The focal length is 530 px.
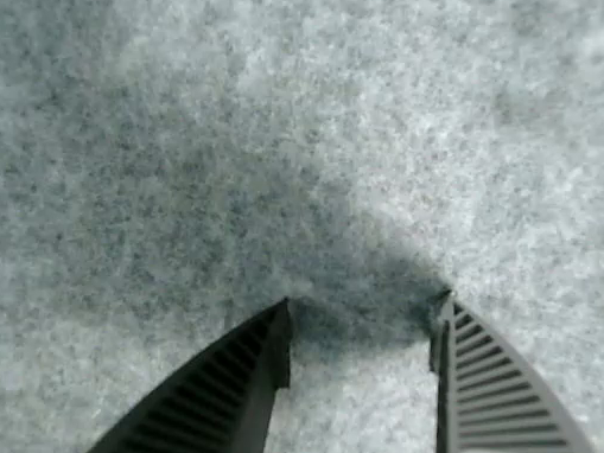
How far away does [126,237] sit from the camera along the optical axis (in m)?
0.125

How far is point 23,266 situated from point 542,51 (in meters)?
0.125

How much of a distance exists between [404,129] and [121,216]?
66 mm

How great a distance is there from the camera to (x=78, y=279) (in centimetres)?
12.9

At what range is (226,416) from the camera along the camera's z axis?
0.299ft

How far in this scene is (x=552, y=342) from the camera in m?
0.116

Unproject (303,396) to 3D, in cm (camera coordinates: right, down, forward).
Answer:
(0.0, 4.0, 12.4)

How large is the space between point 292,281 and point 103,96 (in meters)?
0.058

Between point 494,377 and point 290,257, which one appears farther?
point 290,257

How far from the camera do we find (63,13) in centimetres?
11.8

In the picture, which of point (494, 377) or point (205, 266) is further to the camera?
point (205, 266)

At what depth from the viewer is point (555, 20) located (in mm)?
105

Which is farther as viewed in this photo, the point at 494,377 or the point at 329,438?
the point at 329,438

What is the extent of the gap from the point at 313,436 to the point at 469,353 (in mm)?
47

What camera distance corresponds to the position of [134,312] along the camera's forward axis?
0.128m

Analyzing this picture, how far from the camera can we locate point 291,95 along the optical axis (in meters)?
0.113

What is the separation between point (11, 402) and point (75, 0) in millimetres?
98

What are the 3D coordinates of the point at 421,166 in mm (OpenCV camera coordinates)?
(25, -13, 112)

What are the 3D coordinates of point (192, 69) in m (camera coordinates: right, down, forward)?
(-0.023, -0.033, 0.116)

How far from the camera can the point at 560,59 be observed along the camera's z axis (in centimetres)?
10.6
